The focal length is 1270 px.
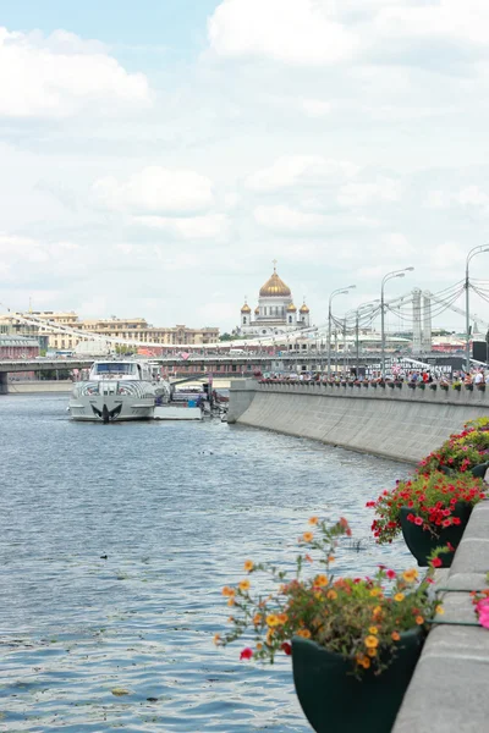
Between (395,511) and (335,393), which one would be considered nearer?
(395,511)

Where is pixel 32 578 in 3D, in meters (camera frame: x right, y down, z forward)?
(-3.96, 3.96, 23.67)

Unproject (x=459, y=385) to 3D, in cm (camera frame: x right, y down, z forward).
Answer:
(837, 74, 4947)

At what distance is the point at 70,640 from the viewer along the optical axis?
1797 centimetres

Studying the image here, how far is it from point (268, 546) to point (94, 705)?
12776mm

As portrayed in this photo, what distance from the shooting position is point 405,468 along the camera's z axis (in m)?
48.2

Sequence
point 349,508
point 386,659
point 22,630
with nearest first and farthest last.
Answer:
point 386,659 < point 22,630 < point 349,508

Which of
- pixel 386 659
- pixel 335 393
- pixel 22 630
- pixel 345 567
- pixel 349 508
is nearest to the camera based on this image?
pixel 386 659

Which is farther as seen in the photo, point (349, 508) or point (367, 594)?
point (349, 508)

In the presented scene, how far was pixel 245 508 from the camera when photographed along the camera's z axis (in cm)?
3638

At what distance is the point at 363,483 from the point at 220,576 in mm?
19631

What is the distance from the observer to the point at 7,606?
20.7 m

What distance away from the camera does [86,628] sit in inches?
738

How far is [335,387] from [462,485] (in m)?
61.3

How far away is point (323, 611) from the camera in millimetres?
8102

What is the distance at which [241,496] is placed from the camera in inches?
1597

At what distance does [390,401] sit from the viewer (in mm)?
60344

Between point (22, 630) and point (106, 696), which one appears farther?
point (22, 630)

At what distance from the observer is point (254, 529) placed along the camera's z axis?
3080 centimetres

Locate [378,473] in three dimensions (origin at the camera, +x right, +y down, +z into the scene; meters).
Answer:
(4.89, 3.91, 46.34)

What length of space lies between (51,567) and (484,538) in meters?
14.8

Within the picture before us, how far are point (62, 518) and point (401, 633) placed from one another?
27641mm

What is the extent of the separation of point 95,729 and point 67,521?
20814 mm
